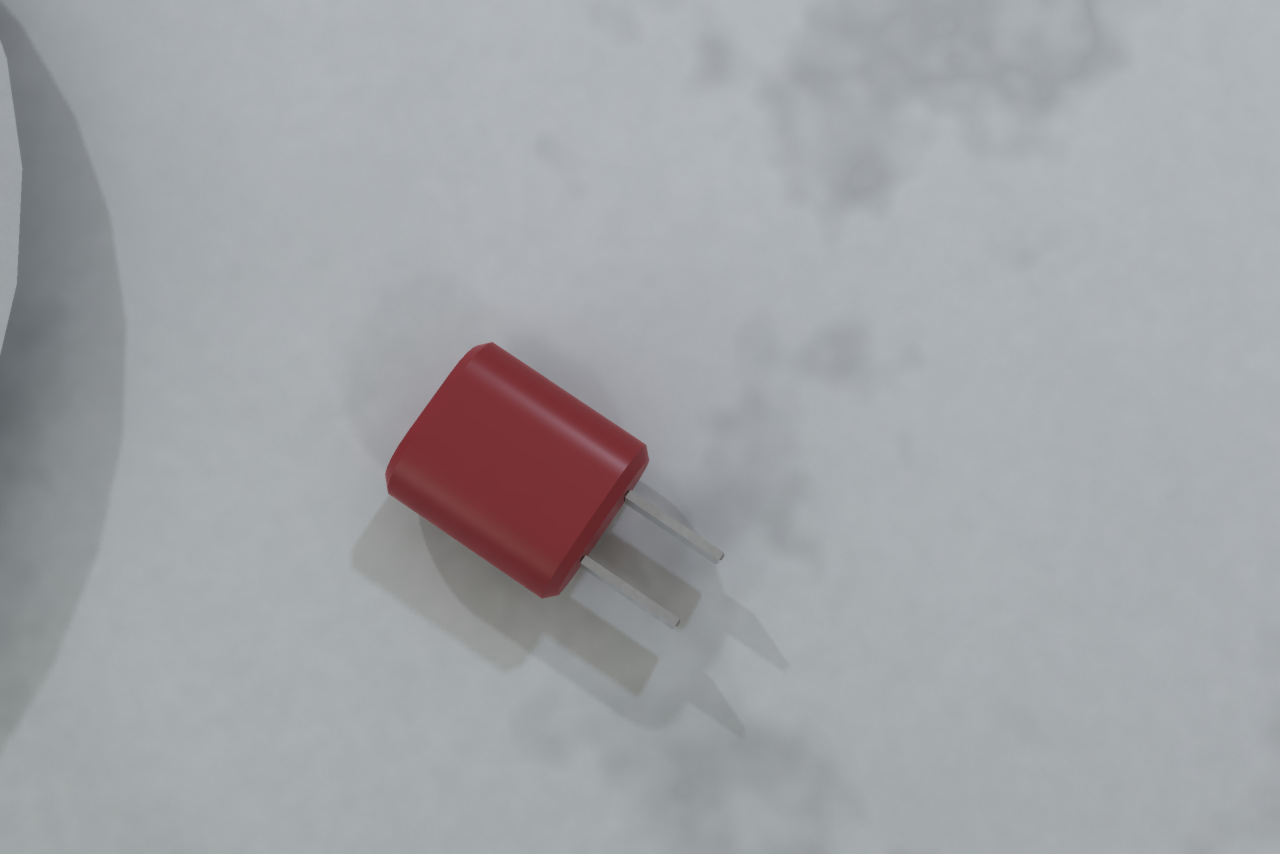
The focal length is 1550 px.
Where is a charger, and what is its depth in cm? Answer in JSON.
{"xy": [526, 475], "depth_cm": 24.3}
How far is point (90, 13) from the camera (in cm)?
27.6
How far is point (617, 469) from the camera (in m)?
0.243
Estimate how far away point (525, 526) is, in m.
0.241
